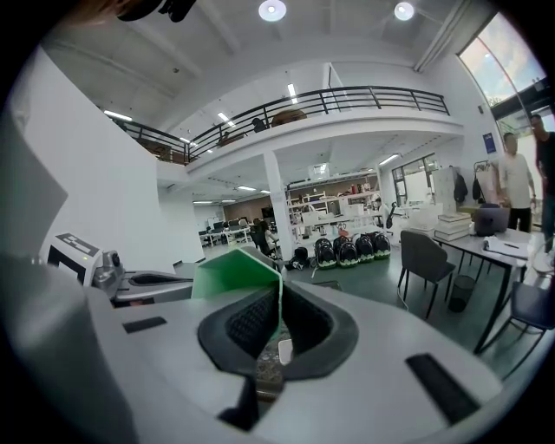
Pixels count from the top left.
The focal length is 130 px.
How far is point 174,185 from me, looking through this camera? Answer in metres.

3.465 m

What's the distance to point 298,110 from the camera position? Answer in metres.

2.528 m

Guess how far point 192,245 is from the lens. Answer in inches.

164.7 in

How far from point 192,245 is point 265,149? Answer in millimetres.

4170 mm

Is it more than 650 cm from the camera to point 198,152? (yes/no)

no

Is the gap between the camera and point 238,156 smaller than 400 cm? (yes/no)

yes

